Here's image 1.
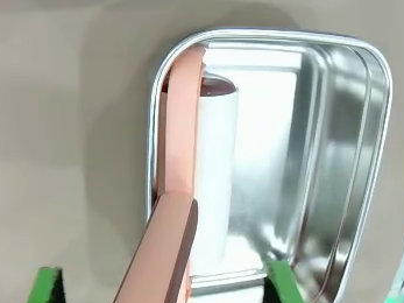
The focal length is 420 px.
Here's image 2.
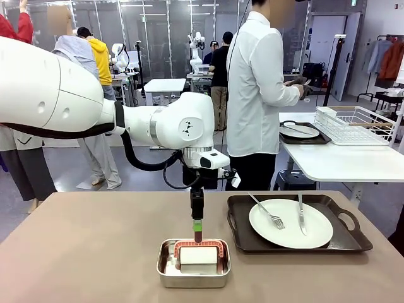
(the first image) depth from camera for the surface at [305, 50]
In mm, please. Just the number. 241
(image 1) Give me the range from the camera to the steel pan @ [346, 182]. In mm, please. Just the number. 247
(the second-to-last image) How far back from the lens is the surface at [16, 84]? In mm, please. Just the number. 204
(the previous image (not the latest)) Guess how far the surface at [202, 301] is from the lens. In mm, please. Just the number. 271
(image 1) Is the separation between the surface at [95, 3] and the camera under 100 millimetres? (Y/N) N
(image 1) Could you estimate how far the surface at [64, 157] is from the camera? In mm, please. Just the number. 227
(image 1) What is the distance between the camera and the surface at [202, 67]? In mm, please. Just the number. 179
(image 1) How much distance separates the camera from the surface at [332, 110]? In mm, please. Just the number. 252
